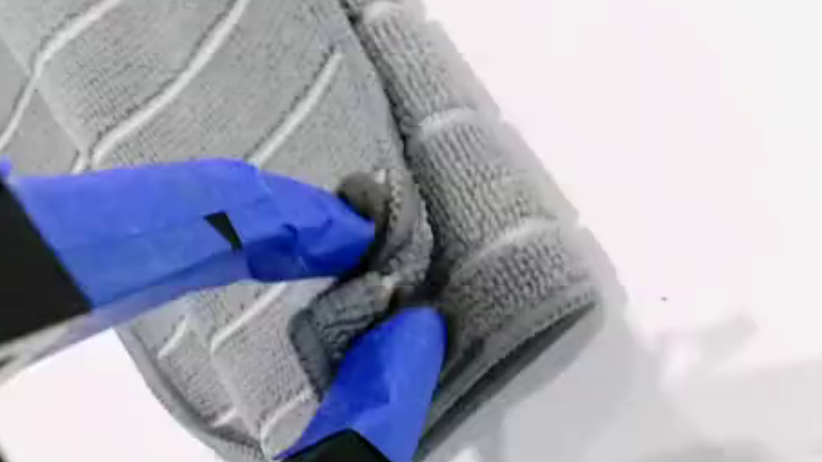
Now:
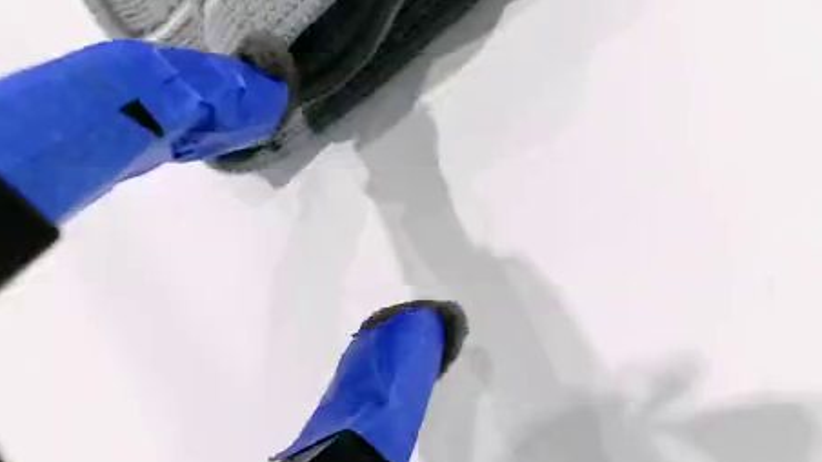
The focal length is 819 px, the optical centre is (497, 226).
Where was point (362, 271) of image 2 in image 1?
out of view
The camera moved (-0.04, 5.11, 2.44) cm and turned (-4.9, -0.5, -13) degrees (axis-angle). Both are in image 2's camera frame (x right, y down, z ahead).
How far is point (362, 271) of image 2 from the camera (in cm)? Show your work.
In image 1: out of view, so can't triangulate
Depth ≈ 18.1 cm
